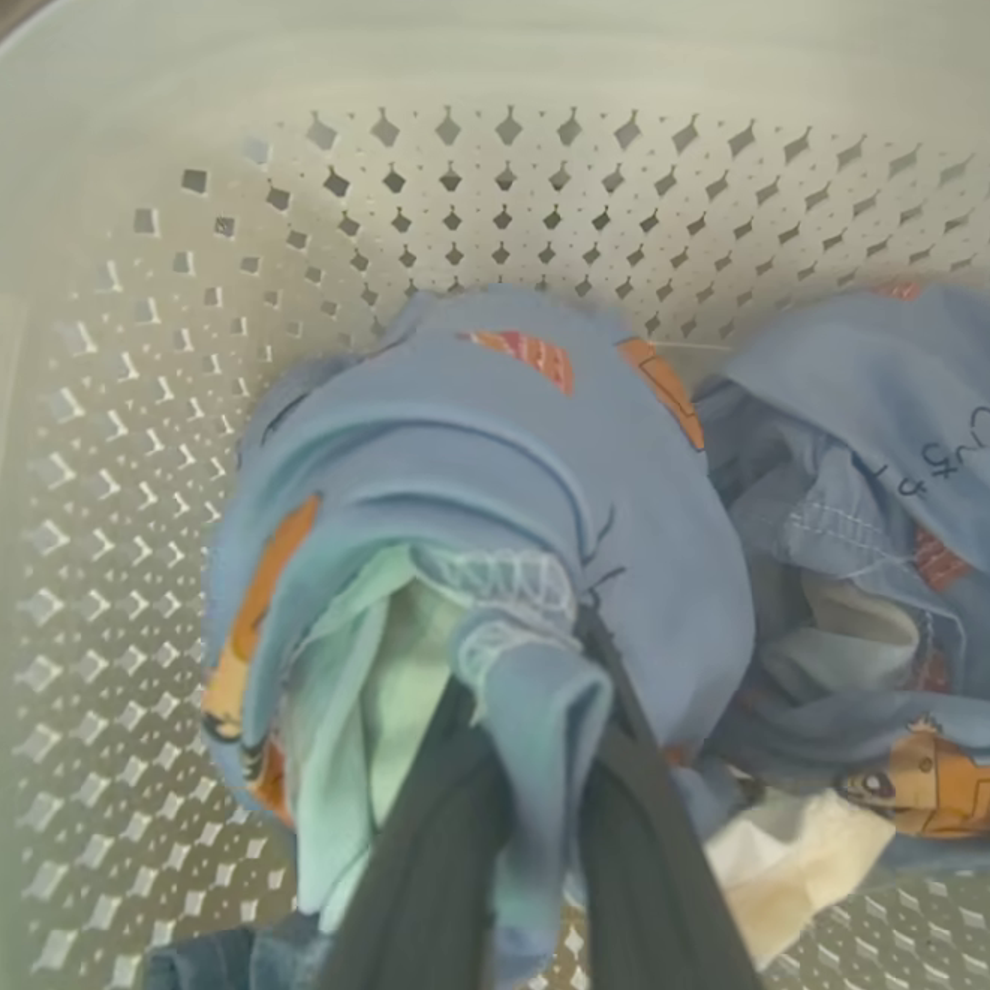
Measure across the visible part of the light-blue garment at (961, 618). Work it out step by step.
True size ≈ 13.7 cm
Endpoints: (956, 289), (966, 867)
Size in the image = √((966 − 956)² + (867 − 289)²) = 578 px
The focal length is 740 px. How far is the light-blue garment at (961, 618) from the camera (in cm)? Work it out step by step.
Depth = focal length × true size / size in the image = 740 × 13.7 / 578 = 17.5 cm
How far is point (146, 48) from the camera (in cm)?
11.3
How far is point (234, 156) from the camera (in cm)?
13.2
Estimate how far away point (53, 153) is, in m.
0.114
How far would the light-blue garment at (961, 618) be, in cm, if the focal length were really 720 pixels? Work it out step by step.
Depth = focal length × true size / size in the image = 720 × 13.7 / 578 = 17.1 cm
